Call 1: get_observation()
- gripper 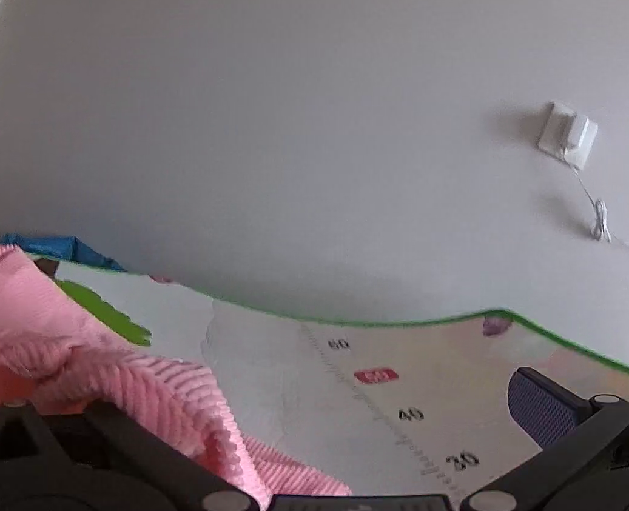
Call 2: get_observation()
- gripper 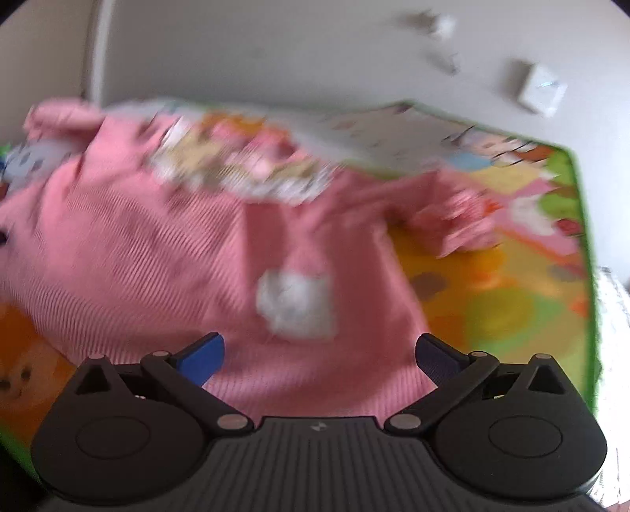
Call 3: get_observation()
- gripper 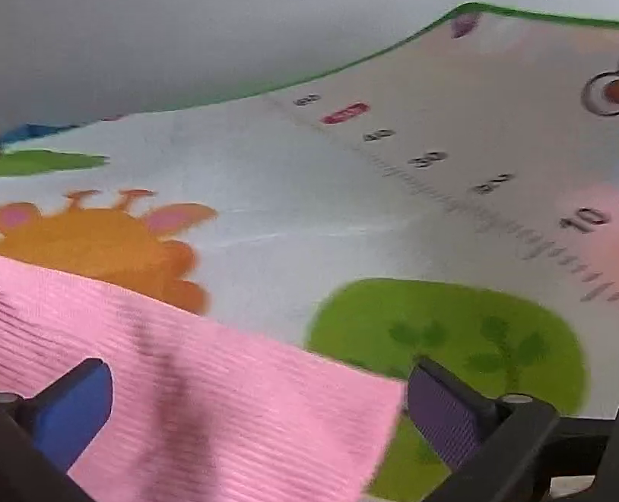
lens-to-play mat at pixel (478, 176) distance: 15.9 in
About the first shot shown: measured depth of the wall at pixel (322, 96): 27.7 in
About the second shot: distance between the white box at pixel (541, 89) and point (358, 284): 38.5 in
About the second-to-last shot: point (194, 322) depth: 6.3 in
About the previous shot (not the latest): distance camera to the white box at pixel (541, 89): 24.0 in
